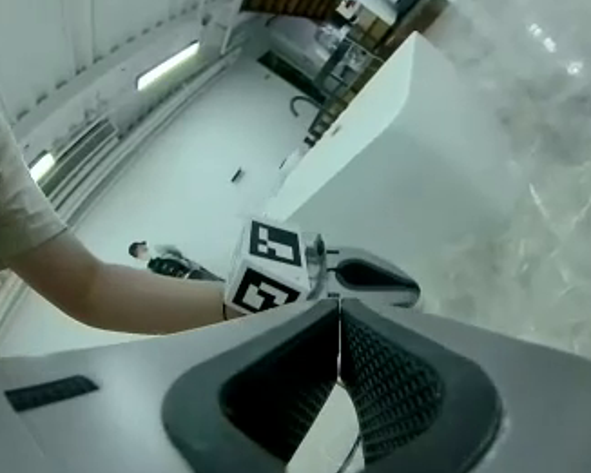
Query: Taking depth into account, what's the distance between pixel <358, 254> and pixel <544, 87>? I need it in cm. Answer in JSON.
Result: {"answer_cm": 124.5}
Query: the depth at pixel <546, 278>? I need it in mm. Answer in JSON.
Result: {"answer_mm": 600}
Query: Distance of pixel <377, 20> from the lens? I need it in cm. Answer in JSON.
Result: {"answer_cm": 315.0}
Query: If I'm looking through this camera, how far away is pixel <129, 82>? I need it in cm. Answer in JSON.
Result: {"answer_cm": 303.2}
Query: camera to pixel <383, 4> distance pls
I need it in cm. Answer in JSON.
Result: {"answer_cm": 300.4}
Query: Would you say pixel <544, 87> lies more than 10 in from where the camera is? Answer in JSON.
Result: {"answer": true}
